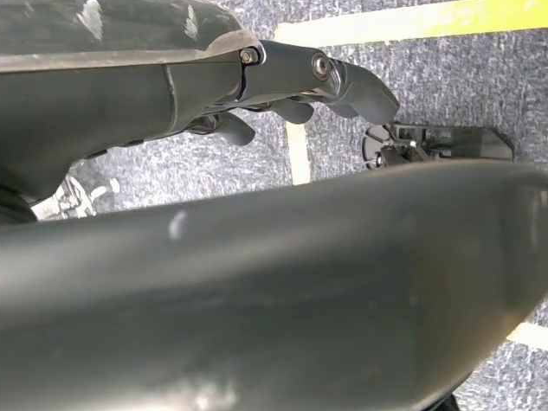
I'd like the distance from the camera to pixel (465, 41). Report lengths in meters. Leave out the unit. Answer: 0.535
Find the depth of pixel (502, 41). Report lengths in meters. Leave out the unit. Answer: 0.506
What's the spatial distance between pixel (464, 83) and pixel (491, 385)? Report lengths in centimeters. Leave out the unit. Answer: 58.6
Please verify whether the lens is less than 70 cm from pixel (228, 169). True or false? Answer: false
